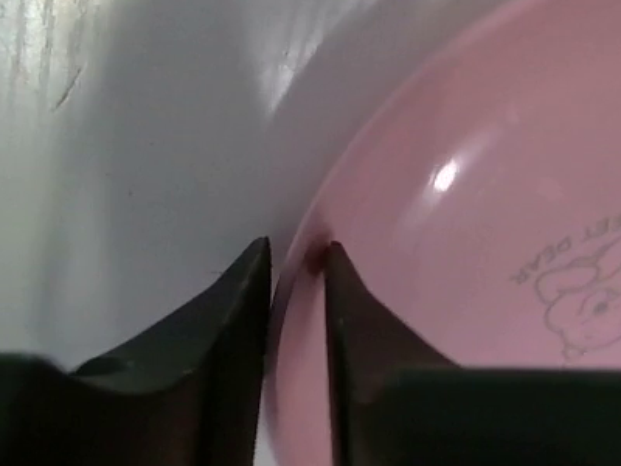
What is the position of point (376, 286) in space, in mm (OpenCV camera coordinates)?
(17, 13, 155)

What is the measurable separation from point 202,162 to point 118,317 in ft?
0.151

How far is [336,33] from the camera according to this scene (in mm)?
129

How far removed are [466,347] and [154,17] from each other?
4.62 inches

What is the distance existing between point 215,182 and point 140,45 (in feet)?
0.114

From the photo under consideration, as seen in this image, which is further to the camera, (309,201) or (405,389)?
(309,201)

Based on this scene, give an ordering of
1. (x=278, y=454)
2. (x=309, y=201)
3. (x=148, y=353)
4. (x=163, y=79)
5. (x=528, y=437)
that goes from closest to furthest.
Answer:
(x=528, y=437)
(x=148, y=353)
(x=163, y=79)
(x=309, y=201)
(x=278, y=454)

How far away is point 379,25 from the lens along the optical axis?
5.11 inches

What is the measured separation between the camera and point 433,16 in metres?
0.131

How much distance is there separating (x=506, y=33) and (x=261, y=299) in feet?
0.252

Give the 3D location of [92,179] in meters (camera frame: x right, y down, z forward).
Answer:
(-0.048, -0.012, 0.134)

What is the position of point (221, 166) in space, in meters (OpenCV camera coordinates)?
(-0.020, -0.015, 0.139)

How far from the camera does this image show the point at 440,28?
5.21 inches

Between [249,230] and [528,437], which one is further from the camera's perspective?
[249,230]

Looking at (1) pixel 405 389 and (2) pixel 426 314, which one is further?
(2) pixel 426 314

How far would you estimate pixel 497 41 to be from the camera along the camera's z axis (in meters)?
0.129

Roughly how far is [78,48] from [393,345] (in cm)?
8.5

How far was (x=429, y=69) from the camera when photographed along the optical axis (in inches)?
5.10

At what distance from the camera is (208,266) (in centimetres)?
15.1

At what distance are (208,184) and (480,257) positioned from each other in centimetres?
7.2

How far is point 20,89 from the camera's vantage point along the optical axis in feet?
0.397

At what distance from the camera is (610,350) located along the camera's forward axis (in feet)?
0.599

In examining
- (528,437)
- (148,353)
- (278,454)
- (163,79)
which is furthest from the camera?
(278,454)
